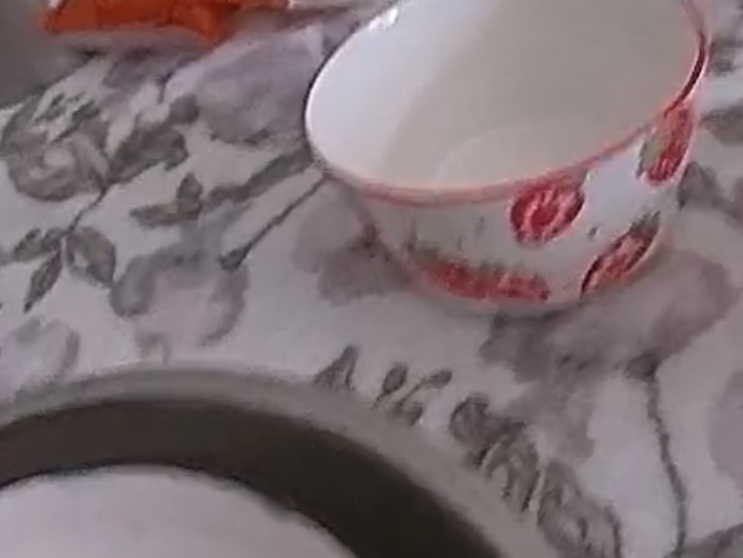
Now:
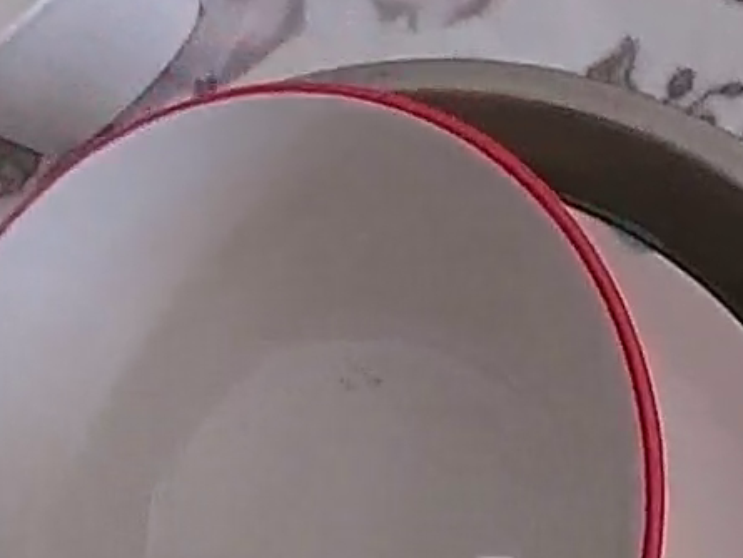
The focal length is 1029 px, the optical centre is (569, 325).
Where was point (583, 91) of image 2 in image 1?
[242, 383]
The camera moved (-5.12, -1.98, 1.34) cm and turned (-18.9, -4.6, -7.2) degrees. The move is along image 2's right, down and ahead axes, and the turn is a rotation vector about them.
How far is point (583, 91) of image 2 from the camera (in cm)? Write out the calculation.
Match in image 1: (242, 383)
Lens distortion: too large to triangulate
Depth ~ 19.1 cm
